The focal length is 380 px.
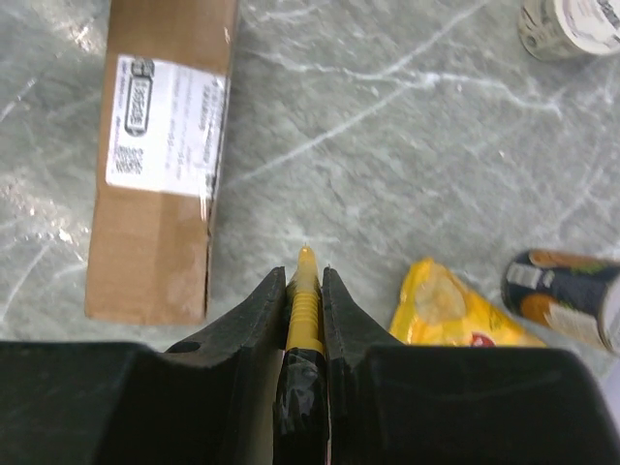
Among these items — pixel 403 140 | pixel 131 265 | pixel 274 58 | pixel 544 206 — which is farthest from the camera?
pixel 544 206

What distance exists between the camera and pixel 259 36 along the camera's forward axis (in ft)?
1.015

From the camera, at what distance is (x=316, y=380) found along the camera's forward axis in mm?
84

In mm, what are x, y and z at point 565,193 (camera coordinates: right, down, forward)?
(256, -38, 390)

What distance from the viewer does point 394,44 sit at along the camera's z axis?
336 mm

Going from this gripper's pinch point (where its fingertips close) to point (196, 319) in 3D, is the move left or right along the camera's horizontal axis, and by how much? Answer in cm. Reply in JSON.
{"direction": "left", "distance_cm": 7.2}

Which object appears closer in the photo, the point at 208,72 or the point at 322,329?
the point at 322,329

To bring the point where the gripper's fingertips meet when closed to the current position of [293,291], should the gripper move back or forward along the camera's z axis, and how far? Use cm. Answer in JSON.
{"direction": "back", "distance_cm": 1.8}

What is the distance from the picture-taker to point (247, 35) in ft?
1.008

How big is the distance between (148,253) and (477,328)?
270 mm

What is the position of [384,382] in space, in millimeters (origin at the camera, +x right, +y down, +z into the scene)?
(6, 13, 32)

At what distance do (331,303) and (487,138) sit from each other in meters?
0.325

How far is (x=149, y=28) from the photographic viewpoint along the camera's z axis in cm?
21.9

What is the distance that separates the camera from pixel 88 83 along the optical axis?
0.284 m

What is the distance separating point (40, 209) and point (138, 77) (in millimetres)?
142

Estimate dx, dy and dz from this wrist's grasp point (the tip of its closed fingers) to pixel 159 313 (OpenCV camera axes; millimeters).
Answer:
(-91, 32, 83)

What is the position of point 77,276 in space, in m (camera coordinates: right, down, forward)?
(-0.185, 0.036, 0.291)

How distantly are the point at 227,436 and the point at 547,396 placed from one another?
5.0 centimetres

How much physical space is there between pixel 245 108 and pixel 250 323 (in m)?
0.256

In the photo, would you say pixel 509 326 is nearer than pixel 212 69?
No

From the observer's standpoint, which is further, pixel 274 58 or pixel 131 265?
pixel 274 58

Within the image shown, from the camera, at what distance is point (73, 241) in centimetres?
28.9

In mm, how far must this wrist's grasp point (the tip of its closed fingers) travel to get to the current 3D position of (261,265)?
180

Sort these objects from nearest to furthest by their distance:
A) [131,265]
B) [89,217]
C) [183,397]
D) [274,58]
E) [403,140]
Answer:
1. [183,397]
2. [131,265]
3. [89,217]
4. [274,58]
5. [403,140]

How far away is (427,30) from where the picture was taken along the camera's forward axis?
0.342 m

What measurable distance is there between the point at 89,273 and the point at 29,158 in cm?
12.3

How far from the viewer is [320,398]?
8.1cm
